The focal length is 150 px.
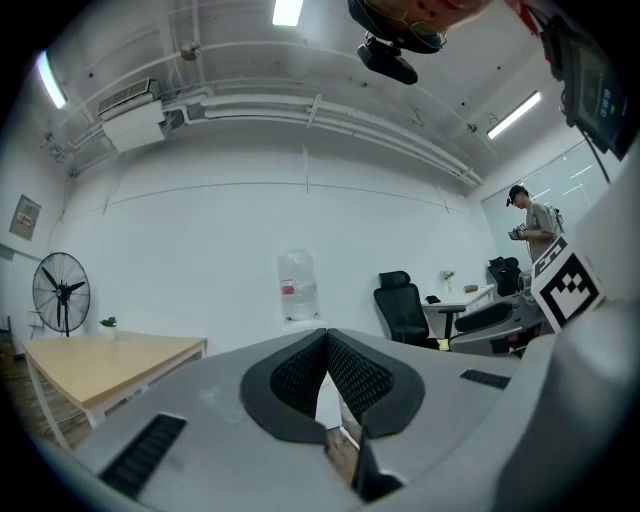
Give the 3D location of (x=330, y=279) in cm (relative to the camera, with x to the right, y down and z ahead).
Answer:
(6.1, 20.2, 128.3)

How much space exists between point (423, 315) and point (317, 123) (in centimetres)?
219.7

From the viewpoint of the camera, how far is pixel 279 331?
1064mm

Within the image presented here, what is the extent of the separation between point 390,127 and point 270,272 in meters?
2.01

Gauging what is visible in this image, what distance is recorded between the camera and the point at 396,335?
3.525 feet

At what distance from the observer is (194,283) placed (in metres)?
0.98

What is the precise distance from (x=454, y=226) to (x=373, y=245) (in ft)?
6.10

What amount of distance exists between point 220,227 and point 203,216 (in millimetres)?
216

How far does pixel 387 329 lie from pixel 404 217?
4.371 ft

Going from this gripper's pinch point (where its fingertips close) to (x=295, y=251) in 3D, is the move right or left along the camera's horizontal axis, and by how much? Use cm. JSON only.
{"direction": "left", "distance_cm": 19.8}

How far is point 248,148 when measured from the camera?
4.710ft

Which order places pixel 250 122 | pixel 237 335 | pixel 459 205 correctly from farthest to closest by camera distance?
pixel 459 205
pixel 250 122
pixel 237 335

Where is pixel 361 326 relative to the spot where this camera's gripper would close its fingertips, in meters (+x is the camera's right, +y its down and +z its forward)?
(0.326, 0.568, 1.132)

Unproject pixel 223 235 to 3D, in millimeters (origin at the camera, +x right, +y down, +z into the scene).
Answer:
(-841, -172, 1137)

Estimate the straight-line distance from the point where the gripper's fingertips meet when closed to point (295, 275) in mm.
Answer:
888

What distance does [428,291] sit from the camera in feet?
5.08

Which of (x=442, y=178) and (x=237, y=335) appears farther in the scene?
(x=442, y=178)

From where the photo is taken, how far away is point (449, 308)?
1025mm

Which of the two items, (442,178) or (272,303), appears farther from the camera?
(442,178)

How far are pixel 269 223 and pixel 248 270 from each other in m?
0.44

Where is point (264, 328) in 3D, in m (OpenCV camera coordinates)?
(-0.446, 0.551, 1.042)

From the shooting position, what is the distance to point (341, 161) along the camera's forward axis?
1.72m

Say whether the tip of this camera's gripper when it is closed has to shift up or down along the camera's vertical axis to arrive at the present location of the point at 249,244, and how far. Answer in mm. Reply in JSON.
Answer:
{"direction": "up", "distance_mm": 148}

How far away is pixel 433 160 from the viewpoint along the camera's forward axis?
1.79 meters

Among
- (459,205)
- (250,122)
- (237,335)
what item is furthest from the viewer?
(459,205)

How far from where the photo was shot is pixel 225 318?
3.226ft

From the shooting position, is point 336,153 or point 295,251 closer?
point 295,251
